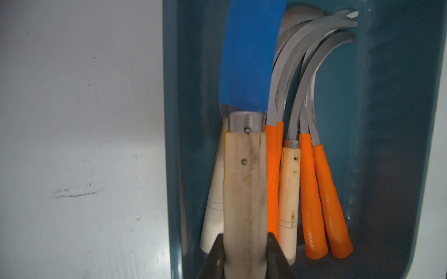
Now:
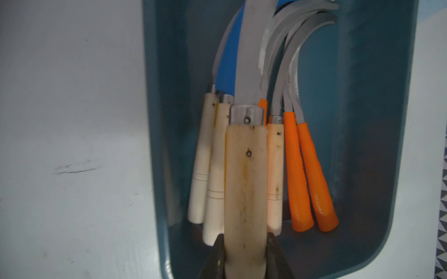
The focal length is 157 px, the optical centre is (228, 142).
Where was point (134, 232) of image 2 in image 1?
[136, 260]
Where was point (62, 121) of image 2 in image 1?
[62, 141]
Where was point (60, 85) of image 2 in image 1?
[62, 102]
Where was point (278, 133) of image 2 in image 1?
[295, 158]
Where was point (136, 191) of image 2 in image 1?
[139, 216]
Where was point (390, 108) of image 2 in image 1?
[413, 134]
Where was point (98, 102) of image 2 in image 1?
[102, 120]
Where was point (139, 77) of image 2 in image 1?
[148, 94]
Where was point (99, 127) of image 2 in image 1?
[102, 148]
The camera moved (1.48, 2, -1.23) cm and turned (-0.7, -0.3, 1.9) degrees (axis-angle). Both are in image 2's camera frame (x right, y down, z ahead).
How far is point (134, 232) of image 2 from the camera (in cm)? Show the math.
Same point in image 1: (136, 260)
Lens distortion: small, but non-square pixels can throw off triangulation
Depth: about 17.2 cm
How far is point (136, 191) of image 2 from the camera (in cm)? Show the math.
Same point in image 1: (139, 216)
Lens distortion: small
Corrected for the turn = (139, 216) rotated by (0.7, 0.3, -1.9) degrees = (143, 216)
Shift in y = 216 - 191 = 25 px
Pixels from centre = 216 - 142 = 74 px
Depth = (focal length * move down - pixels from centre * move ahead) / shift = (157 * 2 - 74 * (-1.23)) / 25 = (314 - (-91.02)) / 25 = 405.02 / 25 = 16.2 cm
